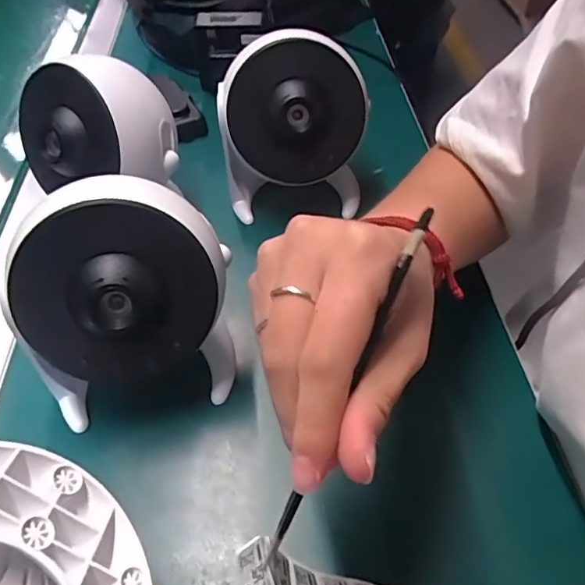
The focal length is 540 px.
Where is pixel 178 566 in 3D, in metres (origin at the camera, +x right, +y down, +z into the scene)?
(-0.060, 0.144, 0.282)

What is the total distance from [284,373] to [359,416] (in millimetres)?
29

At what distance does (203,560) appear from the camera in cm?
28.6

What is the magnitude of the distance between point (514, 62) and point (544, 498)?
0.25 metres

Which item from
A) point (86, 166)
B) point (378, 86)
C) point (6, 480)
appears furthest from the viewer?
point (378, 86)

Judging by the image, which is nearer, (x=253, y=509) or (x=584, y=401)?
(x=584, y=401)

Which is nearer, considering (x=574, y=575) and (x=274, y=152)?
(x=574, y=575)

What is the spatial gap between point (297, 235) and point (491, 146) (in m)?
0.18

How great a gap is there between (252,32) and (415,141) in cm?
23.7

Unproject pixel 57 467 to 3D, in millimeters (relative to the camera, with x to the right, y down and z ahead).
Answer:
(-90, 67, 208)

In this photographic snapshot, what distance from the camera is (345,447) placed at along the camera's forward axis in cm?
17.1

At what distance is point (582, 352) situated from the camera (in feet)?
0.84

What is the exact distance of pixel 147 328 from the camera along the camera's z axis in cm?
29.5

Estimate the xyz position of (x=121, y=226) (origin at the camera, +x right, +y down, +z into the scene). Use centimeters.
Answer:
(-8.7, -3.3, 27.2)

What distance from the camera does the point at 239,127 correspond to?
410mm

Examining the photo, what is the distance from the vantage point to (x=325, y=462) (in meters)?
0.17

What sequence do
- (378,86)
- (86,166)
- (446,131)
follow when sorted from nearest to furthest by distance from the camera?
(446,131) → (86,166) → (378,86)

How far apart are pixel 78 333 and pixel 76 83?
7.02 inches

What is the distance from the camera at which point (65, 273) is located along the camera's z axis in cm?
27.5

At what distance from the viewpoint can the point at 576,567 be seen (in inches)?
11.22

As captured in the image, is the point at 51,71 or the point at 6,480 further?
the point at 51,71

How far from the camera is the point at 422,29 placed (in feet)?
4.99

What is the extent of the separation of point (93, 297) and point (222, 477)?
129mm
